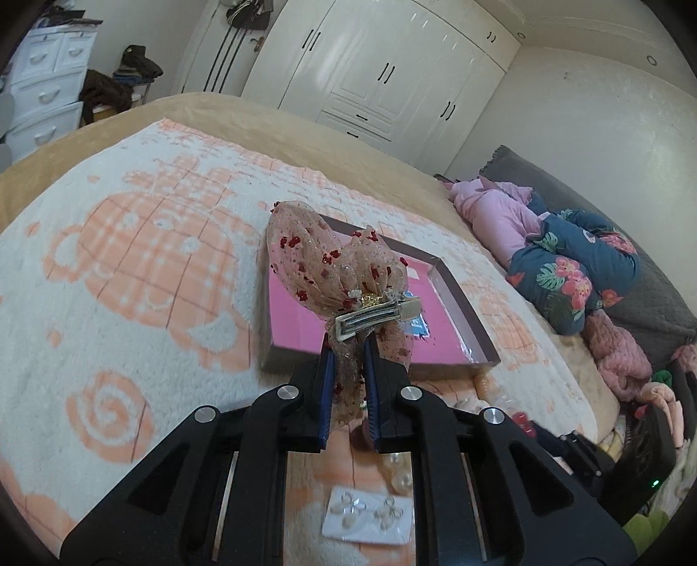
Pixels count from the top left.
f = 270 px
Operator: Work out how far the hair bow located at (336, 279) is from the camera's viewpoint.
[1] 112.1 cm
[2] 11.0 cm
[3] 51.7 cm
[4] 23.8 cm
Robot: 2
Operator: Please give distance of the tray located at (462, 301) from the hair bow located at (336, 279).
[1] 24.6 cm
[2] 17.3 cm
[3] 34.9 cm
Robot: 3
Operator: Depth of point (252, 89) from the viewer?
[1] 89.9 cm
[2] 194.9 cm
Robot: 2
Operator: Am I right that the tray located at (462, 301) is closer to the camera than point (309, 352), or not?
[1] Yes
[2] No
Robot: 2
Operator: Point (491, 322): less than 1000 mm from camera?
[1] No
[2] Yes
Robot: 2
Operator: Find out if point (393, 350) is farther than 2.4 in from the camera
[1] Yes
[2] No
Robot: 1
